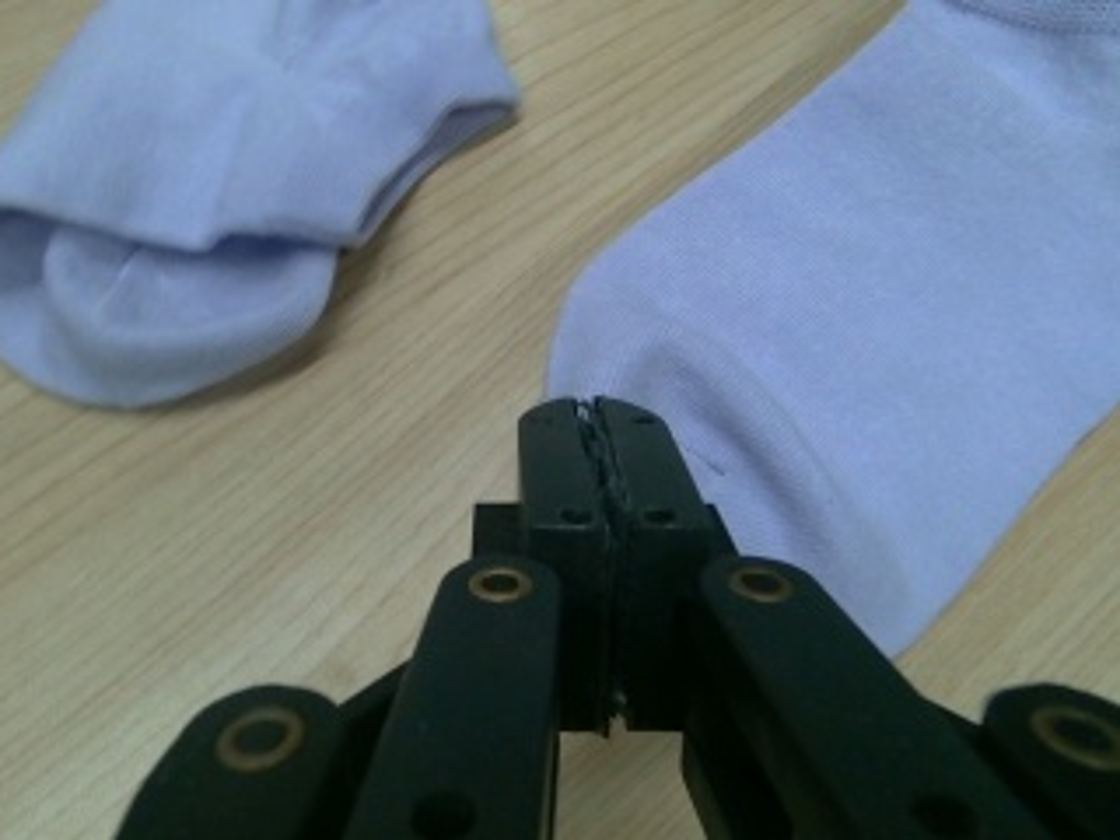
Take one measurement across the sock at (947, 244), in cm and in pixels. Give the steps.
Real size ≈ 8.2 cm
Edge pixels: (802, 106), (1113, 403)
Size in the image = √((1113 - 802)² + (403 - 106)²) = 430 px
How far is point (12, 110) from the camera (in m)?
0.176
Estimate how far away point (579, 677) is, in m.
0.077
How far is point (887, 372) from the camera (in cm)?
11.2
